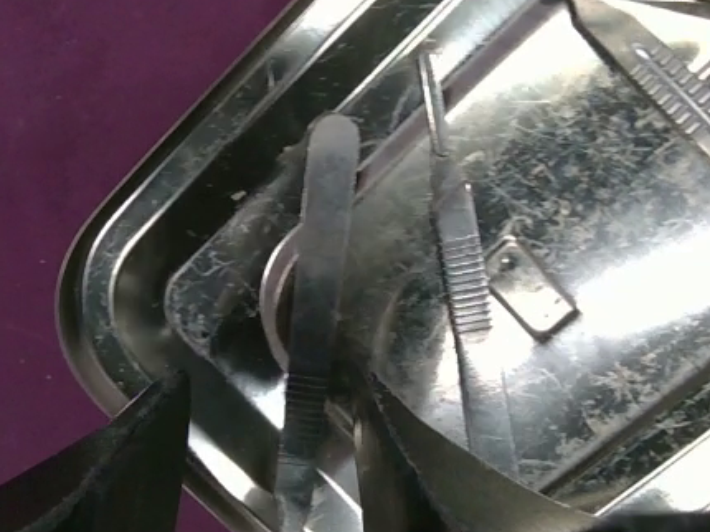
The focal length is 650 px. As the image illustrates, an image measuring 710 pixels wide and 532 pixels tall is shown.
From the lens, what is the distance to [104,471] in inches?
3.32

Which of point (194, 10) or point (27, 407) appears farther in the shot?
point (27, 407)

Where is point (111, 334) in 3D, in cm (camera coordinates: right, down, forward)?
(-6.2, 1.7, 16.0)

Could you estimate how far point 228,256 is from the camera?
0.155 metres

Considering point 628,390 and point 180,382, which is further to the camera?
point 628,390

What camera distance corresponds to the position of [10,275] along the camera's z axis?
0.157 m

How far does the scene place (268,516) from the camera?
16.6 cm

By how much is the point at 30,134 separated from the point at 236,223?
0.055 m

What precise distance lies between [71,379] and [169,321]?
32 millimetres

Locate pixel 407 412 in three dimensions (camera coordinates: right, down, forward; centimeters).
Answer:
(0.9, 2.6, 11.4)

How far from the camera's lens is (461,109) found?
14.7 cm

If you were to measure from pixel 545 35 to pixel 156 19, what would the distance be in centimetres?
8.7

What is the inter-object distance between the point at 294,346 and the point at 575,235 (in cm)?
7.0

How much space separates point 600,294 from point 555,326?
13 millimetres

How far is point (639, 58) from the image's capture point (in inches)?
5.68

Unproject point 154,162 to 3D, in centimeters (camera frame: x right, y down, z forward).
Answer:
(-4.8, -2.5, 15.1)

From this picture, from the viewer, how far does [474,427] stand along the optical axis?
0.532 ft

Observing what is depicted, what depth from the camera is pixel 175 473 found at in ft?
0.396

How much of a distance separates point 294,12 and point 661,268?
102mm

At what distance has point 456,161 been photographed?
0.490 feet

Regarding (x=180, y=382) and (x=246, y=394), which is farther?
(x=246, y=394)
